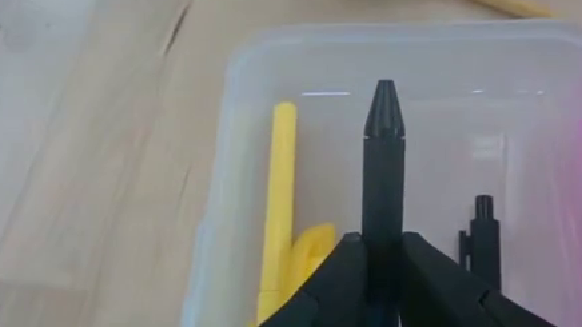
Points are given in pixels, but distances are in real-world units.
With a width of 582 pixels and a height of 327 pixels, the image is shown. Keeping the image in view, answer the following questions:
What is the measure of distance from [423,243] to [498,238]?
7.1 cm

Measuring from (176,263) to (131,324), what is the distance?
0.026 m

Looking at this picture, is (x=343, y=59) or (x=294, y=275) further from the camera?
(x=343, y=59)

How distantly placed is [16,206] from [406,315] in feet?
0.542

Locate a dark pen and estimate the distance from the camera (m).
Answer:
(478, 234), 0.152 m

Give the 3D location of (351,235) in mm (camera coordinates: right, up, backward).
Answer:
(15, -18, -104)

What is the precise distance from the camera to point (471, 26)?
0.638 ft

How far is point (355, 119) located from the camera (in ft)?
0.598

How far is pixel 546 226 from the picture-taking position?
0.499 feet

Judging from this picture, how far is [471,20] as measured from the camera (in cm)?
19.6

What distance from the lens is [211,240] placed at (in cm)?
16.9

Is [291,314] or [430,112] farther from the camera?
[430,112]

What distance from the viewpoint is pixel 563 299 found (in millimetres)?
141

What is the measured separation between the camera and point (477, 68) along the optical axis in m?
0.185

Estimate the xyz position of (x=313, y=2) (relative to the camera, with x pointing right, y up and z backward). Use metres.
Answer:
(0.011, 0.077, -0.212)

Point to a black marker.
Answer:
(381,175)

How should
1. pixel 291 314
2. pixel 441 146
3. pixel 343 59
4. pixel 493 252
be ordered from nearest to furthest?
pixel 291 314 < pixel 493 252 < pixel 441 146 < pixel 343 59

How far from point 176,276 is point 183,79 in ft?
0.288

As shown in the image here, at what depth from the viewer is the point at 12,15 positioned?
232 mm
